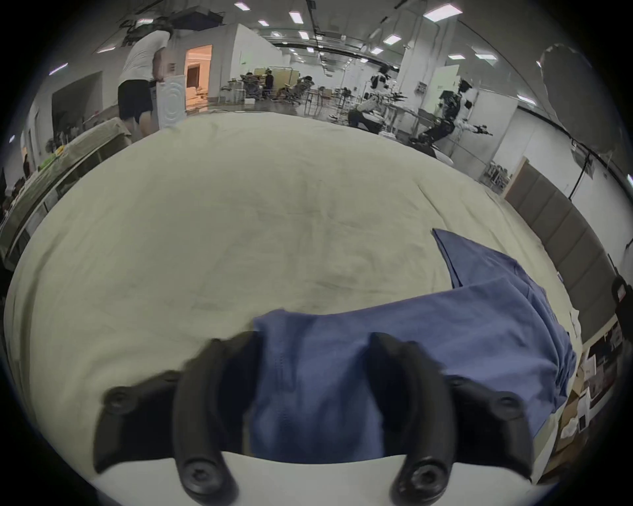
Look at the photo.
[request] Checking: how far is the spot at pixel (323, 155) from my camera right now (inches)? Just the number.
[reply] 13.3
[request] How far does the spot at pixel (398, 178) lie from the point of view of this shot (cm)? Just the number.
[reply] 34.5
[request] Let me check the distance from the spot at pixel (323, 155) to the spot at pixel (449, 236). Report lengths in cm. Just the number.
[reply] 27.0
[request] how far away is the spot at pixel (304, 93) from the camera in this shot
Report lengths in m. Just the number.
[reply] 4.691
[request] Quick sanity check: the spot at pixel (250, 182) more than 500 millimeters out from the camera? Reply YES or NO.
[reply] NO
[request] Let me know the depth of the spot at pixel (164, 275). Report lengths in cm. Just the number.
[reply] 11.7
